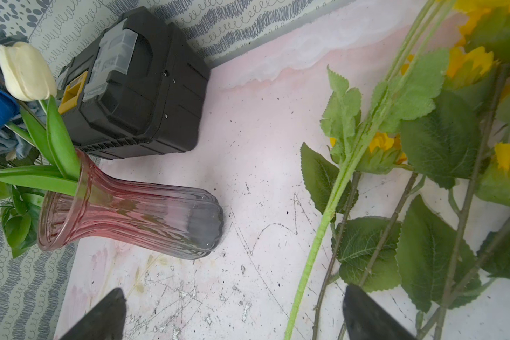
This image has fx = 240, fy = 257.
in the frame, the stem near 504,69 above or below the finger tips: above
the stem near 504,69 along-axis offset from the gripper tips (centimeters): 13.1
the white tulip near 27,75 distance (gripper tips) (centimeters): 22.8
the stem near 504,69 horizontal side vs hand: right
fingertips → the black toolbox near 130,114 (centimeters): 33.3
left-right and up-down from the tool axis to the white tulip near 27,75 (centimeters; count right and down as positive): -16.9, -6.4
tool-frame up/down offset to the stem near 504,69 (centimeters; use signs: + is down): -6.9
